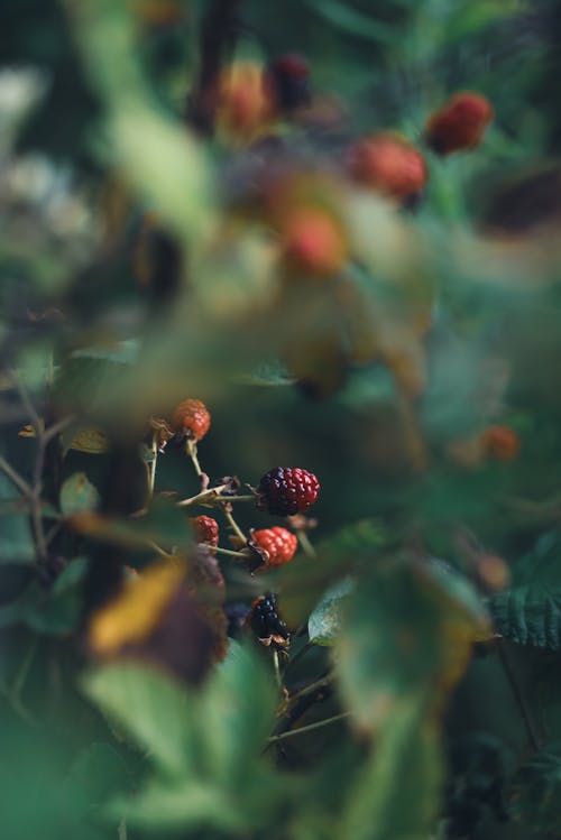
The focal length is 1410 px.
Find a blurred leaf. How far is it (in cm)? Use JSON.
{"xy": [403, 637], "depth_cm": 29.4}
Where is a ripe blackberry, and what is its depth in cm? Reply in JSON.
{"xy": [287, 490], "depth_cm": 39.4}
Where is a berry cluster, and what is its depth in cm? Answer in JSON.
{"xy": [223, 497], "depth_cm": 38.9}
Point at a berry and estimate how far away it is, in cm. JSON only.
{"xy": [387, 166], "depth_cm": 34.4}
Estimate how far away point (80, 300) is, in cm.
38.2
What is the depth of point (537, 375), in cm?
30.4
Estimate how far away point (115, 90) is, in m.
0.291
